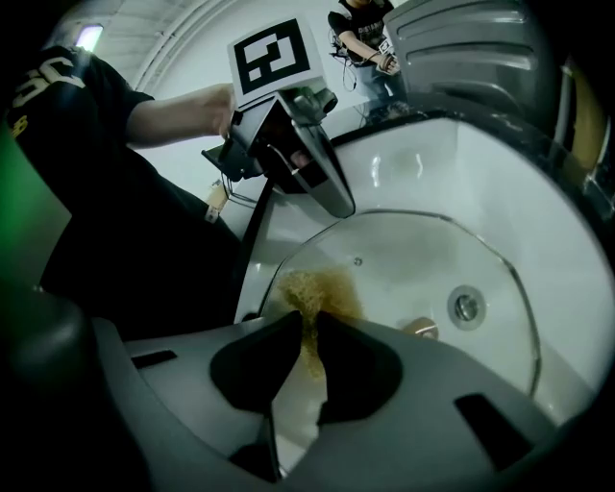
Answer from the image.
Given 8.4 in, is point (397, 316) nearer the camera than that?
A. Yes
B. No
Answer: A.
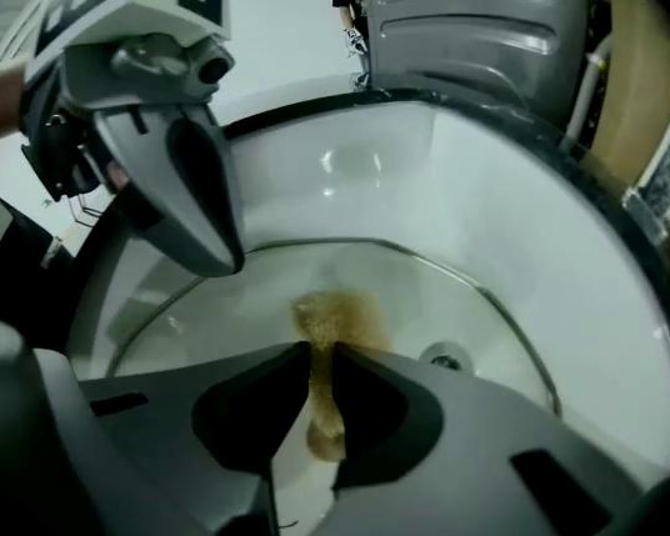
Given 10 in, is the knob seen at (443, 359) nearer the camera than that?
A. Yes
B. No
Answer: A.
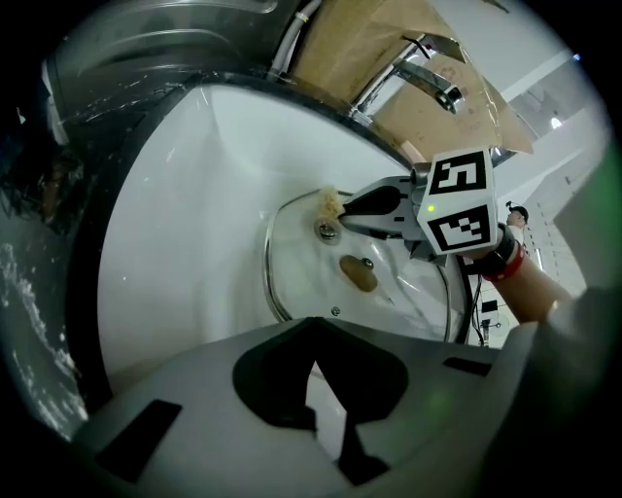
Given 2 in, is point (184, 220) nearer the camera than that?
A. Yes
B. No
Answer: B.
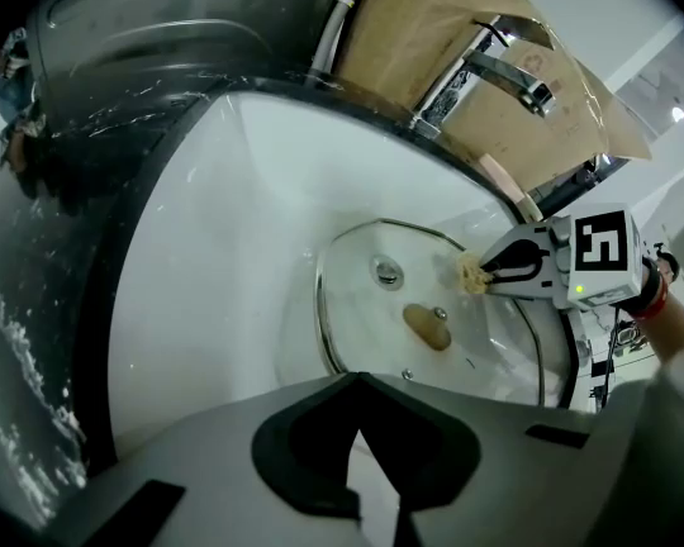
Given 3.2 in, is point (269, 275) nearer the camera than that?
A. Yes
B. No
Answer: B.
